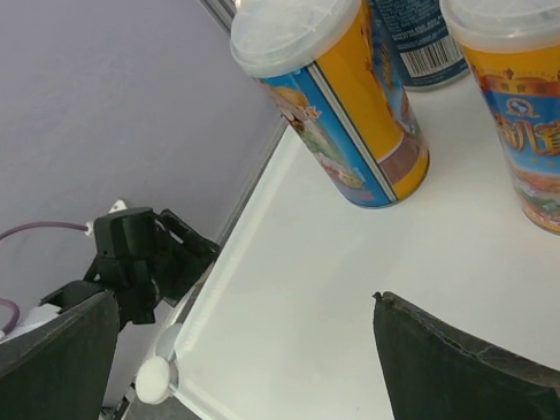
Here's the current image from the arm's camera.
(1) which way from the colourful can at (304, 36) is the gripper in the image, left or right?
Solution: left
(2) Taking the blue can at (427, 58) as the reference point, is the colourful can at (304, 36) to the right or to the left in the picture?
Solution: left
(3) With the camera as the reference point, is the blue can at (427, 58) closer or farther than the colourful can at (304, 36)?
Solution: farther
